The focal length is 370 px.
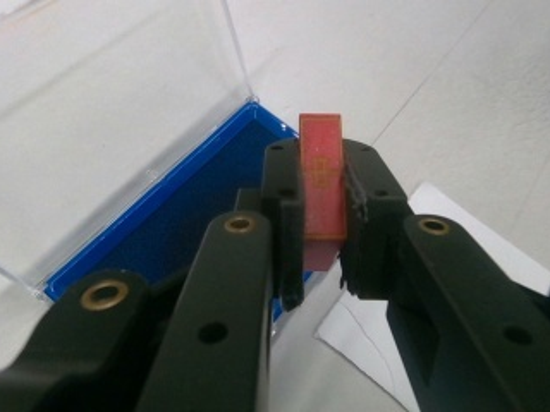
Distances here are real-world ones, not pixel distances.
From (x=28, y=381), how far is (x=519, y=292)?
0.233 ft

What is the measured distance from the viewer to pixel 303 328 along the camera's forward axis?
0.17 metres

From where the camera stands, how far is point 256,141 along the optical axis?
0.636 feet

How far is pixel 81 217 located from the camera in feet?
0.60

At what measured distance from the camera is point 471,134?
229mm

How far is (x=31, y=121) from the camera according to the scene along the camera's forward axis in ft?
0.66

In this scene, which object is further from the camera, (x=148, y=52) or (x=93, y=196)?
(x=148, y=52)

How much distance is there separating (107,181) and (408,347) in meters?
0.17

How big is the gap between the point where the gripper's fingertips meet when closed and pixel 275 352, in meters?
0.09

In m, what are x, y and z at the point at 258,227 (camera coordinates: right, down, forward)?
(-0.003, 0.004, 0.078)

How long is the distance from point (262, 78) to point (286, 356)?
0.524 ft

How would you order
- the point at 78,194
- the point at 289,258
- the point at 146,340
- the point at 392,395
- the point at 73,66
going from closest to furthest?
1. the point at 146,340
2. the point at 289,258
3. the point at 392,395
4. the point at 78,194
5. the point at 73,66

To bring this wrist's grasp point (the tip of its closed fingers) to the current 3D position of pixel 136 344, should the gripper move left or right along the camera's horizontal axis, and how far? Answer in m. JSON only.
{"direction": "left", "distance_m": 0.031}

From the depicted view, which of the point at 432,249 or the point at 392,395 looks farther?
the point at 392,395

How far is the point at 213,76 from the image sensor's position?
227 mm

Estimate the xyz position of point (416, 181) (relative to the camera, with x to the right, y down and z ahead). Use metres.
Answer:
(0.082, -0.014, 0.211)

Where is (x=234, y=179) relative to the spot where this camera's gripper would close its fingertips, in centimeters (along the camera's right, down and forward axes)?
(-2.9, -0.8, 7.7)

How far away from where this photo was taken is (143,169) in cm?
19.7

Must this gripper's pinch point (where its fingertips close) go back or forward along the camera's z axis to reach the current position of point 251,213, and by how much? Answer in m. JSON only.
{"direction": "back", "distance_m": 0.024}

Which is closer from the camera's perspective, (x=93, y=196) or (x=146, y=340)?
(x=146, y=340)

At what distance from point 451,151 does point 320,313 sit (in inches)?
5.05

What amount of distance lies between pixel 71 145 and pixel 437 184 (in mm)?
201

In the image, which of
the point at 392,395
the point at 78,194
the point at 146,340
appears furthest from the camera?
the point at 78,194

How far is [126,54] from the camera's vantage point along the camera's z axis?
226 millimetres

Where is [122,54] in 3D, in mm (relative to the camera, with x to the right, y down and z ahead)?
(-91, -91, 226)

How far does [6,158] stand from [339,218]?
0.18 metres

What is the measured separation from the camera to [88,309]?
6.1cm
